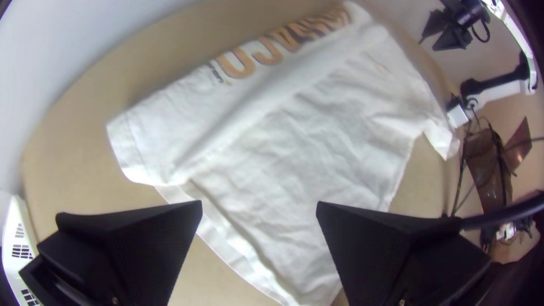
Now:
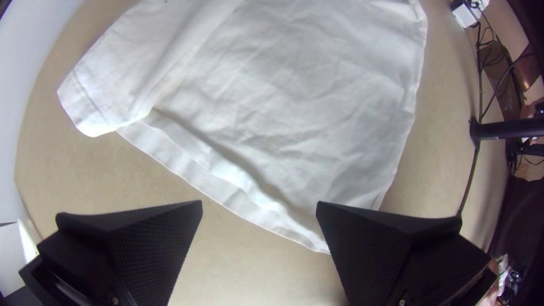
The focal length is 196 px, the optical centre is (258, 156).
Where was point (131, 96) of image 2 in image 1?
[173, 164]
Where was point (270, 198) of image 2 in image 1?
[264, 267]
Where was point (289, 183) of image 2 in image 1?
[279, 259]
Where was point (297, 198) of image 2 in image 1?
[283, 270]
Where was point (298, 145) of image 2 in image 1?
[291, 234]
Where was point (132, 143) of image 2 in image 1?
[166, 199]
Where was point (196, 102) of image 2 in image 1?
[225, 186]
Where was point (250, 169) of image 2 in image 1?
[255, 244]
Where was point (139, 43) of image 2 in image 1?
[187, 119]
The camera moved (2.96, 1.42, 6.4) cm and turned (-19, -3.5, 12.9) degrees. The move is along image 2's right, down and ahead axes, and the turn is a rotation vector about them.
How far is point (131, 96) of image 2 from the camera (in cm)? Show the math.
In image 1: (173, 164)
Lens distortion: too large to triangulate
Depth ≈ 14.2 cm
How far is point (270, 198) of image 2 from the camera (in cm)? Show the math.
In image 1: (264, 267)
Lens distortion: too large to triangulate
Depth ≈ 15.3 cm
